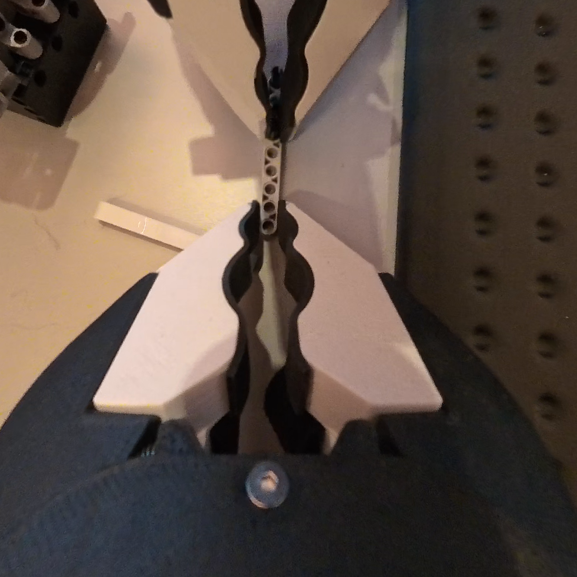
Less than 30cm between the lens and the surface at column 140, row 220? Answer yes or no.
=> yes
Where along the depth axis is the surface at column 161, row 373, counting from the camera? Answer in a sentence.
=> Relative to the camera, the surface at column 161, row 373 sits at a depth of 7.0cm.
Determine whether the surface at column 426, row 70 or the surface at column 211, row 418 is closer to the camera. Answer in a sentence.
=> Between the surface at column 426, row 70 and the surface at column 211, row 418, the one that comes first in depth is the surface at column 211, row 418.
